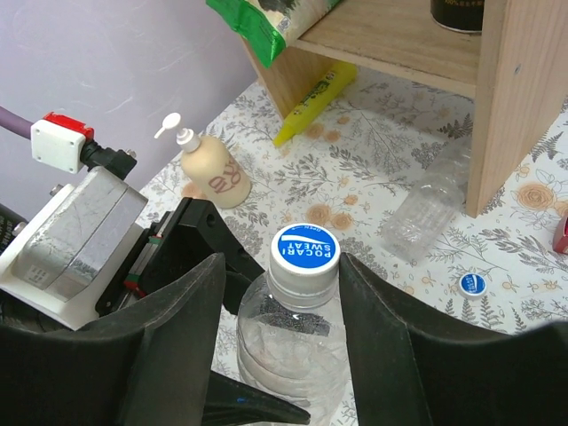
If the cap seen at (304, 248) and the yellow tube swapped places, would the cap seen at (304, 248) look bigger to the camera afterward?
no
Moving the yellow tube and the cap seen at (304, 248) only sideways so that one eclipses the other as seen from the camera, which does the eclipsing, the cap seen at (304, 248) or the yellow tube?
the cap
